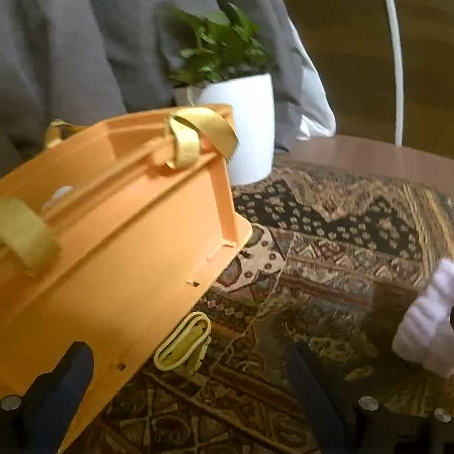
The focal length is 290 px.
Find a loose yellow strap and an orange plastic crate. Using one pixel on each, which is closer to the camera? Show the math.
Loose yellow strap: pixel (185, 344), depth ≈ 20.6 cm
Orange plastic crate: pixel (79, 268), depth ≈ 15.7 cm
Depths: 15.7 < 20.6
Answer: orange plastic crate
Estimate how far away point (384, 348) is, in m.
0.174
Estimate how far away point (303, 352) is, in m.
0.097
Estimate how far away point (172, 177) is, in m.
0.184
